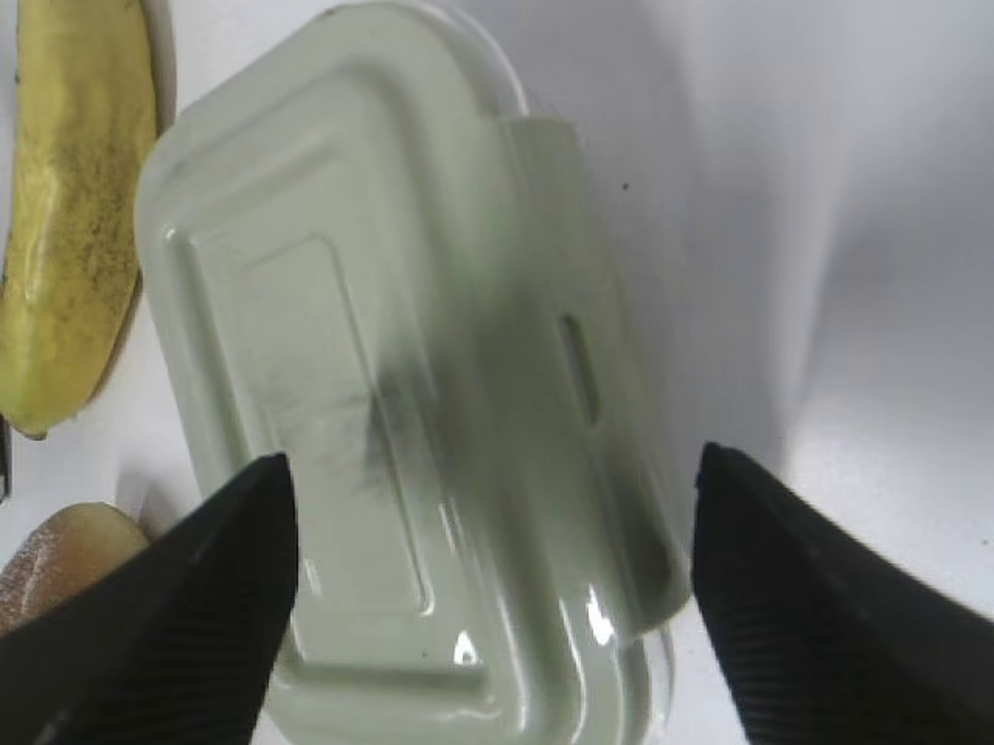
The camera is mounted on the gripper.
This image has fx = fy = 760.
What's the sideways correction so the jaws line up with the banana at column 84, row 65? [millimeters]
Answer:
116 millimeters to the left
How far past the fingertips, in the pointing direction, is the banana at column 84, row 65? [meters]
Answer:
0.142 meters
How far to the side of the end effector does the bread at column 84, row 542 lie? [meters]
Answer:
0.139 meters to the left
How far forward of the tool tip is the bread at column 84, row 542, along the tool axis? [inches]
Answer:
4.6 inches
